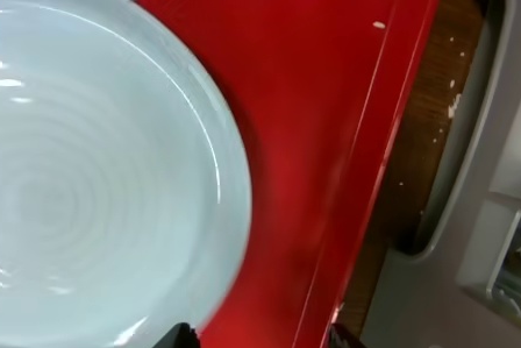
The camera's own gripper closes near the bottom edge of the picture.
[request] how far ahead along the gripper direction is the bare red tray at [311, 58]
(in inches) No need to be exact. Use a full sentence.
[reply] In the pointing direction, the distance still to close between the jaws and the bare red tray at [311, 58] is 5 inches.
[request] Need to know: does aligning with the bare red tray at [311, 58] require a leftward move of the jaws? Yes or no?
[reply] No
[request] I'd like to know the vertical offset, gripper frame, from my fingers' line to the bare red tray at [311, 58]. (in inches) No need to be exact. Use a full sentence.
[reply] Relative to where the jaws point in the wrist view, the bare red tray at [311, 58] is 2 inches up.
